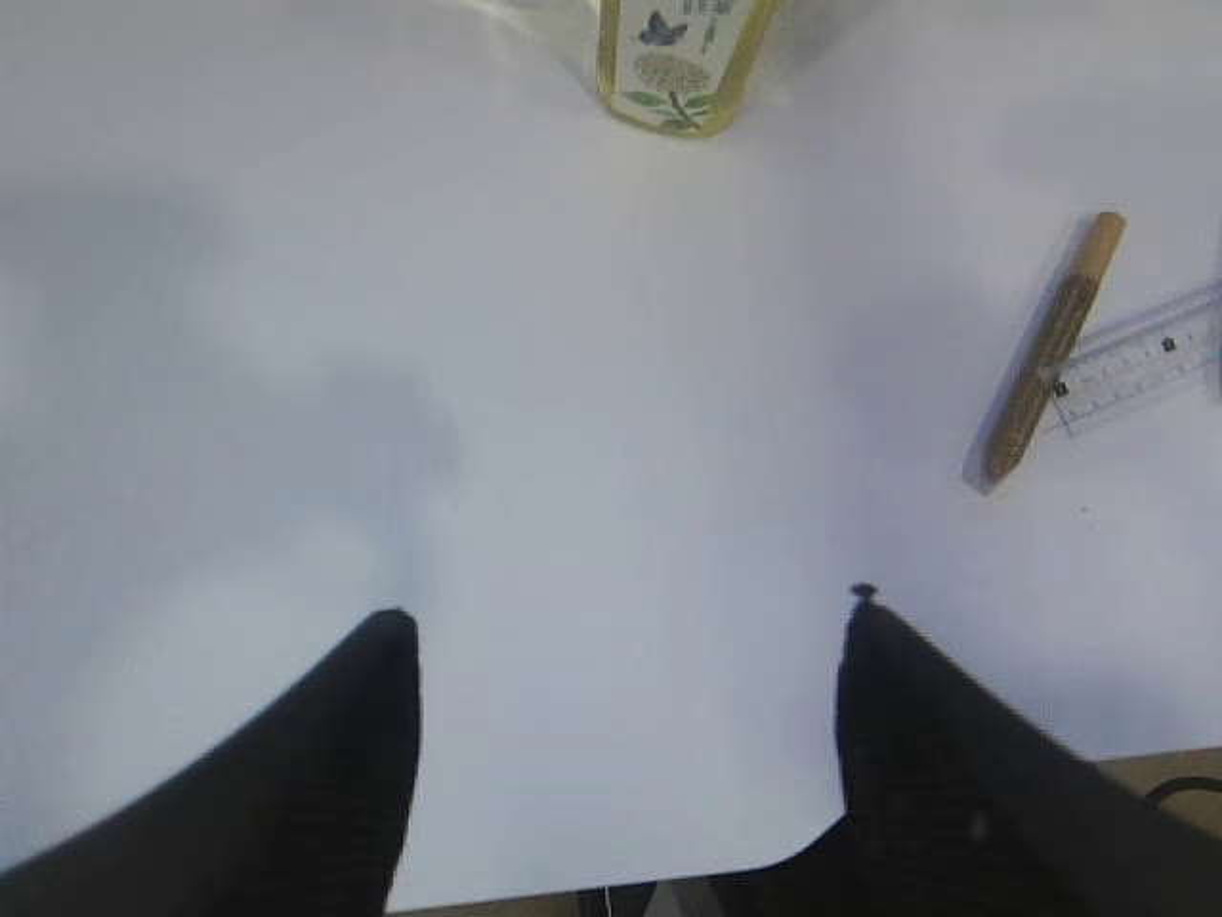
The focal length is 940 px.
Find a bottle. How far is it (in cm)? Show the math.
Position in the image: (686, 67)
Endpoints: (596, 69), (753, 69)
Span in pixels = 753 - 596 = 157 px
Actual span ≈ 6.0 cm
Distance = focal length * actual span / span in pixels = 940 * 6.0 / 157 = 35.9 cm
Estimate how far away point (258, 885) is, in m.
0.071
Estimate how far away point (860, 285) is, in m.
0.390
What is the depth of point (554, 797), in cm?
35.3
